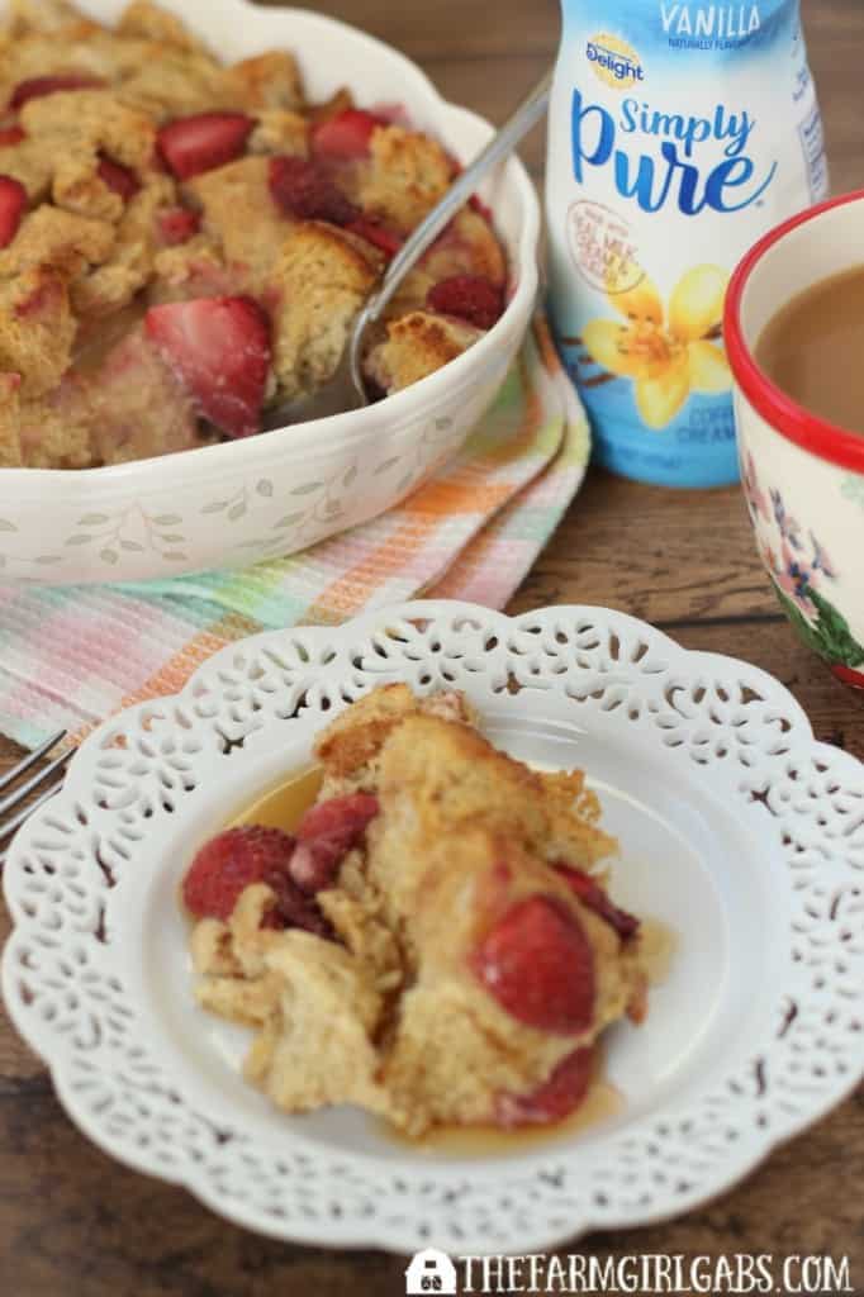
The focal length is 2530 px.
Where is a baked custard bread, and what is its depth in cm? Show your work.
Position in the image: (421, 930)
Opposite edges: (199, 856), (646, 1001)
Size in the image = sqrt((646 - 199)**2 + (1001 - 856)**2) = 470 px
Real size ~ 10.5 cm
Depth = focal length * real size / size in the image = 2530 * 10.5 / 470 = 56.5 cm
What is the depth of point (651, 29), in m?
0.663
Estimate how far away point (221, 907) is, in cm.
58.4
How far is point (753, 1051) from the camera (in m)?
0.560
